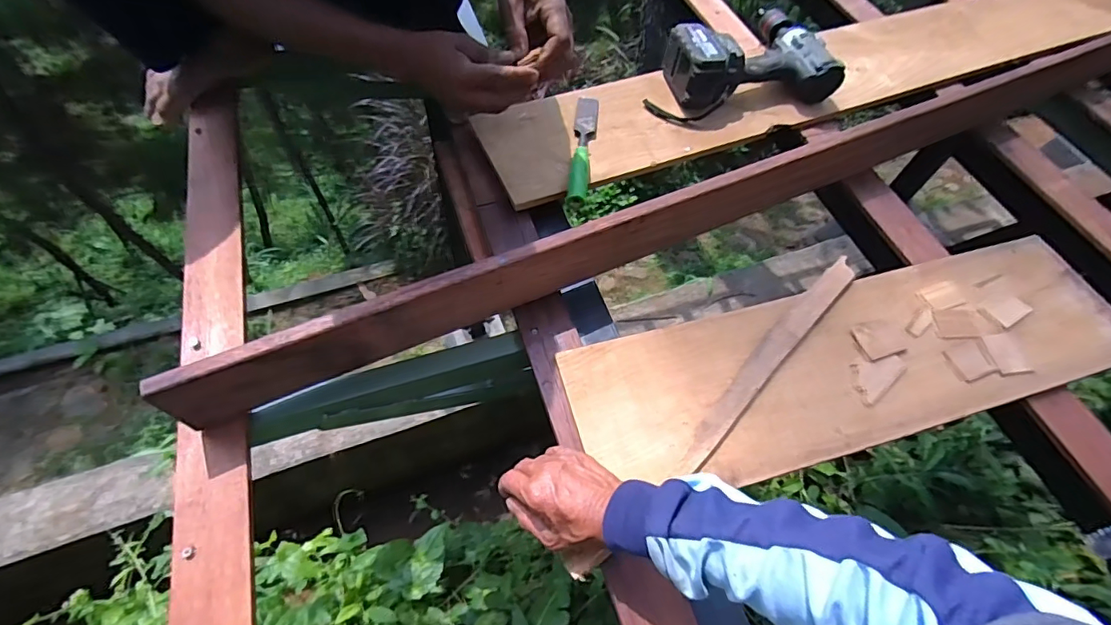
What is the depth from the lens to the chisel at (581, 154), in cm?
72.0
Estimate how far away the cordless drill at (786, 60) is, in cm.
81.1
